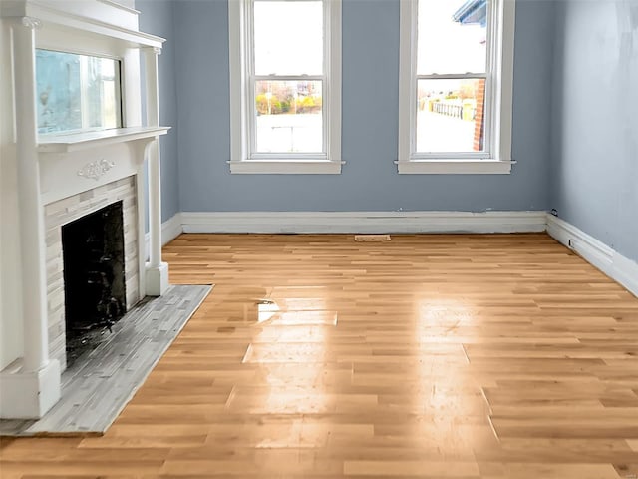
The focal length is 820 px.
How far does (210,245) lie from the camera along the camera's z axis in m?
6.70

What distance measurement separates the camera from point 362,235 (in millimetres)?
7160

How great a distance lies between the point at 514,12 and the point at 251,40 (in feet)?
7.42

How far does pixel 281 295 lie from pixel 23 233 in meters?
2.22

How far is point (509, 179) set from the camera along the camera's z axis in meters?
7.21

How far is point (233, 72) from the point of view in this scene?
279 inches

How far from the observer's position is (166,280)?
5160mm

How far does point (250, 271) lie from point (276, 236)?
4.65 feet

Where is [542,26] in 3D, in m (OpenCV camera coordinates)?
(1.91, -1.81, 6.99)

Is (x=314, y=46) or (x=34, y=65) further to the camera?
(x=314, y=46)

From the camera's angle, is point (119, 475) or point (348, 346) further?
point (348, 346)

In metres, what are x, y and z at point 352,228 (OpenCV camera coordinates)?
(0.29, -0.10, 7.25)

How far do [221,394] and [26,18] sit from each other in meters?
1.64

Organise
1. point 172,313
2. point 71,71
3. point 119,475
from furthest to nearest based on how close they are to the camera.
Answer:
point 172,313, point 71,71, point 119,475

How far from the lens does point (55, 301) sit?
359 cm

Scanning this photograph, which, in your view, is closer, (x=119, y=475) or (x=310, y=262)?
(x=119, y=475)

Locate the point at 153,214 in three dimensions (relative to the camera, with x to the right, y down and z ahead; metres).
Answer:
(-1.02, -0.16, 5.02)

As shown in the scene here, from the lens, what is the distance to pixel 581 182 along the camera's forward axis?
629 cm

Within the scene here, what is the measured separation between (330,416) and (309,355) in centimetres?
76

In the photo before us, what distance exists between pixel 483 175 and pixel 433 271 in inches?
71.0

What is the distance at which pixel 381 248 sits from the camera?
656 centimetres

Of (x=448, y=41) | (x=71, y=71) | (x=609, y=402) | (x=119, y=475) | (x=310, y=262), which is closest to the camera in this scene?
(x=119, y=475)

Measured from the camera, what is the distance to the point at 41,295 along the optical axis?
311cm
